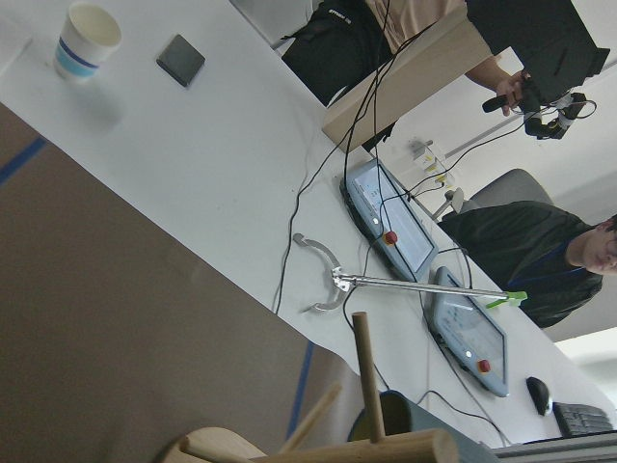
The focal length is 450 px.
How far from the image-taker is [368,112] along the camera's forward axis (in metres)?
1.019

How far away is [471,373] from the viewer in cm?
106.7

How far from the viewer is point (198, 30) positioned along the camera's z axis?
2.897 ft

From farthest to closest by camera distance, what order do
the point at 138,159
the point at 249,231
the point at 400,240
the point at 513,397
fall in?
1. the point at 513,397
2. the point at 400,240
3. the point at 249,231
4. the point at 138,159

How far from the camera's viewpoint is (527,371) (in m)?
1.325

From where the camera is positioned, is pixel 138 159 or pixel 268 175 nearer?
pixel 138 159

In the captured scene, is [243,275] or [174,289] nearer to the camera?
[174,289]

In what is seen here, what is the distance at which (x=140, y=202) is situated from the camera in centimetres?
62.3

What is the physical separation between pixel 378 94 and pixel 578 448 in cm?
74.6

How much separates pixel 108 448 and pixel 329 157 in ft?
2.600

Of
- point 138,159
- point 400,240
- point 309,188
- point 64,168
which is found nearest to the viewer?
point 64,168

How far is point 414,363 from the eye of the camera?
3.114 feet

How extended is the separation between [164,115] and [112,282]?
361 mm

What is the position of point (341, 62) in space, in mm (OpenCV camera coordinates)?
(91, -479, 1251)

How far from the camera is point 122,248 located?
0.481 metres

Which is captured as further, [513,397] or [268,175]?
[513,397]

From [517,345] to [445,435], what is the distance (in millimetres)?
1250

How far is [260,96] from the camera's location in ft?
3.125

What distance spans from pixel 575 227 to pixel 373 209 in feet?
3.003

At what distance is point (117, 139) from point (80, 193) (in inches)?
7.60

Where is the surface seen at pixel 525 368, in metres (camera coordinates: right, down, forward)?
(0.640, 0.398, 1.321)

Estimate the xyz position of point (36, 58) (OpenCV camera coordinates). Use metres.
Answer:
(-0.366, -0.236, 0.598)

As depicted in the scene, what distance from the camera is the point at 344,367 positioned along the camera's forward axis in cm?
63.9
